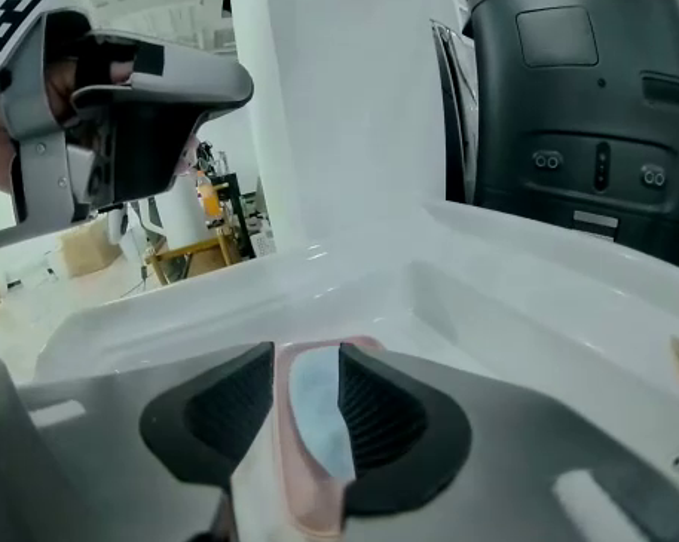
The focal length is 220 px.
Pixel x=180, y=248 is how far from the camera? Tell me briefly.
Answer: Relative to the camera, pixel x=180, y=248 sits at a depth of 0.591 m.
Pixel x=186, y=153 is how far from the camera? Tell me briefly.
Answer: Relative to the camera, pixel x=186, y=153 sits at a depth of 0.122 m.
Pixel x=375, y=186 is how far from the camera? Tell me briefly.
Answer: Relative to the camera, pixel x=375, y=186 sits at a depth of 0.260 m.
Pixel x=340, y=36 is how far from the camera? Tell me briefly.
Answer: Relative to the camera, pixel x=340, y=36 sits at a depth of 0.160 m.
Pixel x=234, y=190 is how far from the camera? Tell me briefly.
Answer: Relative to the camera, pixel x=234, y=190 sits at a depth of 1.165 m.
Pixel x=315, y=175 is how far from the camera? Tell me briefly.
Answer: Relative to the camera, pixel x=315, y=175 sits at a depth of 0.220 m.
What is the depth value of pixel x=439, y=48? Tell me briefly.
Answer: The range from the camera to pixel x=439, y=48 is 0.508 m.
